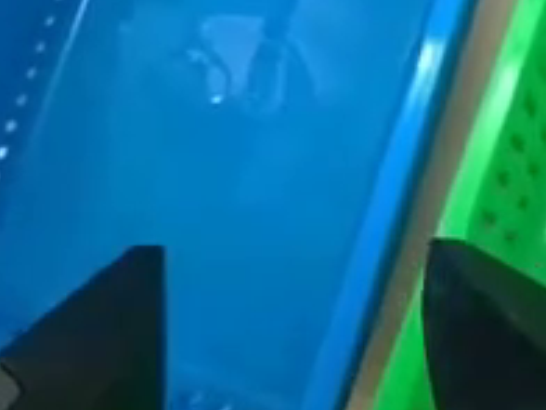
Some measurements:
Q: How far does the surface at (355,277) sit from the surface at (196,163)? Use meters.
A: 0.081
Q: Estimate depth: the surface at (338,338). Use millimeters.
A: 156
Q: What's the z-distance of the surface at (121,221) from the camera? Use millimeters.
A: 229
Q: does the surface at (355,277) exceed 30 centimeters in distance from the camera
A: No.
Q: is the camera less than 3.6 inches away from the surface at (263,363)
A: No.
